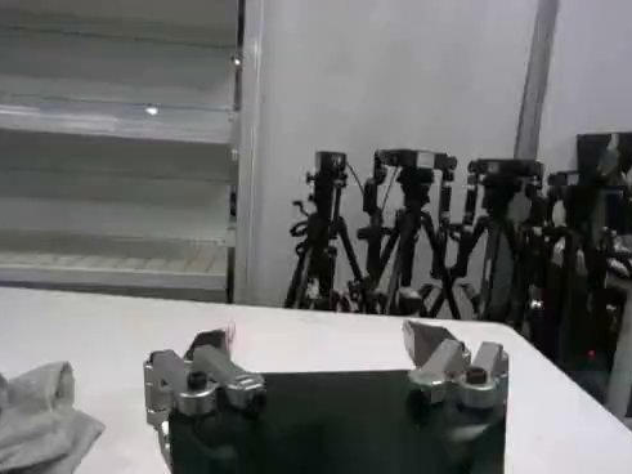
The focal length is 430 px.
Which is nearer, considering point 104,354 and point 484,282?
point 104,354

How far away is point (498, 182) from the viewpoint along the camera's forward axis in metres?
1.27

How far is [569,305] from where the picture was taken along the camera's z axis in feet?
4.11

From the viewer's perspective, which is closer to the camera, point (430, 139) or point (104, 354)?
point (104, 354)

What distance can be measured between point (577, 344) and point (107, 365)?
1.33m

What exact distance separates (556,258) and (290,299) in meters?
0.87

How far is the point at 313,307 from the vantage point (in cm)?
115.8

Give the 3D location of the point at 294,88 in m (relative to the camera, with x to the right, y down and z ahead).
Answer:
(-0.081, -0.545, 1.575)

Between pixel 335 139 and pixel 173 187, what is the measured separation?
622 mm

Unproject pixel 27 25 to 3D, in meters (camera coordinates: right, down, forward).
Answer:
(-0.887, -0.650, 1.302)

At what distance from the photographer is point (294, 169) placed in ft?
5.27

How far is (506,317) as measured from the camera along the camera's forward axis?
4.055 ft

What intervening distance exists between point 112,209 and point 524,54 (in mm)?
1633

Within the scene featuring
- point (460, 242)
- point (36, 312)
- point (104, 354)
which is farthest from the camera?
point (460, 242)

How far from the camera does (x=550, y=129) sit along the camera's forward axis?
5.675 ft

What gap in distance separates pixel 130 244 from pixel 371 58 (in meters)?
1.08

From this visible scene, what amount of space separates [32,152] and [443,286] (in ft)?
4.49

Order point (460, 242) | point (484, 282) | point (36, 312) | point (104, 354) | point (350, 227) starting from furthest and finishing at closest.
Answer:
point (350, 227), point (460, 242), point (484, 282), point (36, 312), point (104, 354)

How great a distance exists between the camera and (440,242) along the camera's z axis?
52.89 inches

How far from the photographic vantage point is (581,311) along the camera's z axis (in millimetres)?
1255

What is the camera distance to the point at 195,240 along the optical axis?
1424 millimetres

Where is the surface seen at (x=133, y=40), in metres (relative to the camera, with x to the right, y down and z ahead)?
(-0.579, -0.619, 1.345)

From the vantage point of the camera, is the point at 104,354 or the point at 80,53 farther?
the point at 80,53
